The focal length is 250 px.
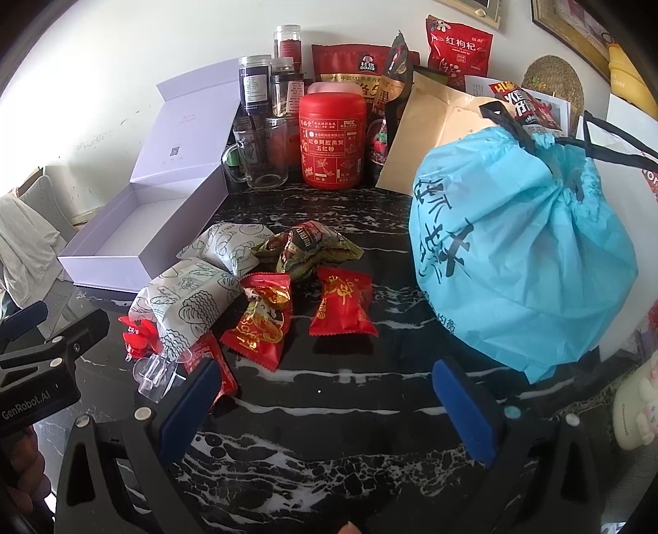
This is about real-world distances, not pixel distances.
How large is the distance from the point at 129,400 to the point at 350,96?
44.4 cm

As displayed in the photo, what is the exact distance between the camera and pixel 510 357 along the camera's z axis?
171mm

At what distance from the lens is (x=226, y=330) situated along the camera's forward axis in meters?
0.214

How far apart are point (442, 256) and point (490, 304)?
0.051 metres

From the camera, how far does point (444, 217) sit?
0.149 metres

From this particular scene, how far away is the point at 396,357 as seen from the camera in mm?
196

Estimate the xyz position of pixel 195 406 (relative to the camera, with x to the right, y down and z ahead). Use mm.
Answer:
(-50, 46, 78)

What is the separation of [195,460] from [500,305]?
24.6cm

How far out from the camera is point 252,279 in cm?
20.9

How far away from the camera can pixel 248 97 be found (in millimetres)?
334

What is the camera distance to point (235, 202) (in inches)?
14.45

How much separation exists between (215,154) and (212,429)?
38.4 cm

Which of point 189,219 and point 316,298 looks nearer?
point 316,298

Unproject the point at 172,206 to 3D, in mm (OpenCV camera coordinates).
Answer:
(-271, -136, 371)

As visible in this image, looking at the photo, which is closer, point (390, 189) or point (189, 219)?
point (189, 219)

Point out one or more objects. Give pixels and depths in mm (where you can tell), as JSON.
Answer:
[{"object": "glass mug", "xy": [259, 156]}, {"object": "red canister", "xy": [332, 144], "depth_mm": 322}, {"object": "large blue drawstring bag", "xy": [514, 254], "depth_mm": 120}, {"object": "green-and-red wrapper", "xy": [308, 246], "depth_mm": 221}]

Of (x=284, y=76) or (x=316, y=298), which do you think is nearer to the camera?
(x=316, y=298)

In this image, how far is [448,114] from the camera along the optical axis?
0.271 meters
